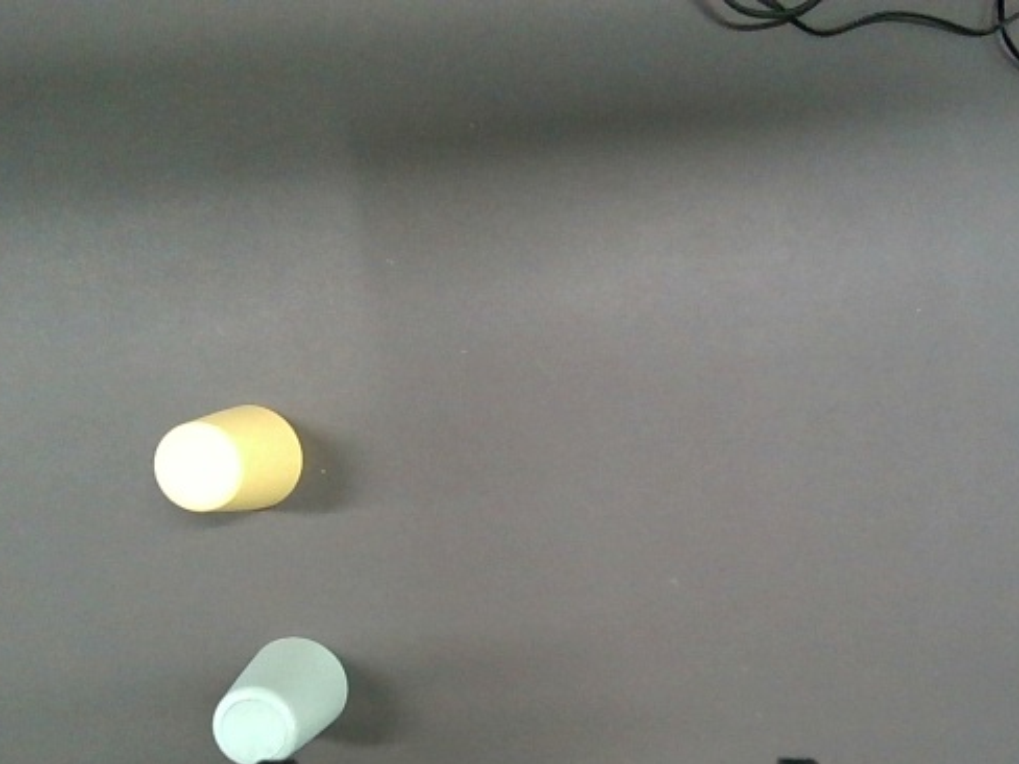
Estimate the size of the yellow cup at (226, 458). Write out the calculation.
True span ≈ 10.0 cm
Endpoints: (155, 458), (301, 458)
Apparent span = 301 - 155 = 146 px
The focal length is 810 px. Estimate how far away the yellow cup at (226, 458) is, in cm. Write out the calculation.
Distance = focal length × true span / apparent span = 810 × 10.0 / 146 = 55.5 cm
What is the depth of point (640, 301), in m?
0.58
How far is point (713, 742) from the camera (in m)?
0.62
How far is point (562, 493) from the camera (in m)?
0.59
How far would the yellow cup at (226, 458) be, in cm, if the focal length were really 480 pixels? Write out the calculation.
Distance = focal length × true span / apparent span = 480 × 10.0 / 146 = 32.9 cm
